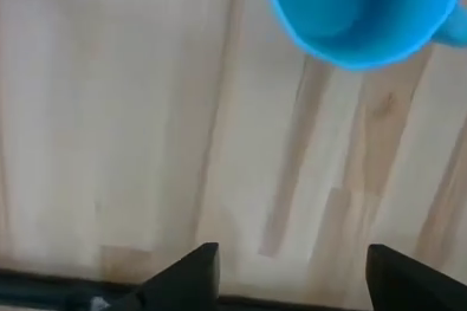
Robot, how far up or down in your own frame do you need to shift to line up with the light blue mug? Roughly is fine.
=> 8 centimeters up.
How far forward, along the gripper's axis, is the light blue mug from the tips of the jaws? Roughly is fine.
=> Approx. 17 centimeters.
